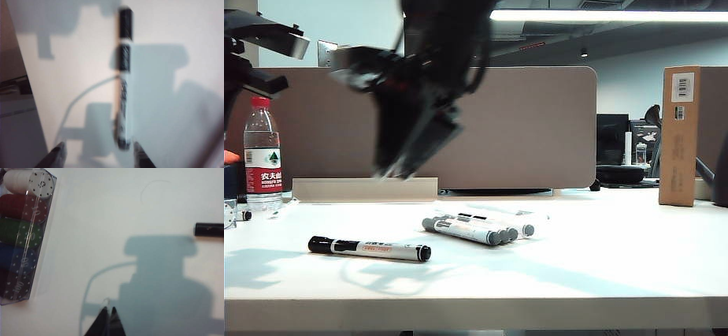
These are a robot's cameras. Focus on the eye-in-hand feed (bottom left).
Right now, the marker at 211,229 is 140 millimetres from the gripper tips.
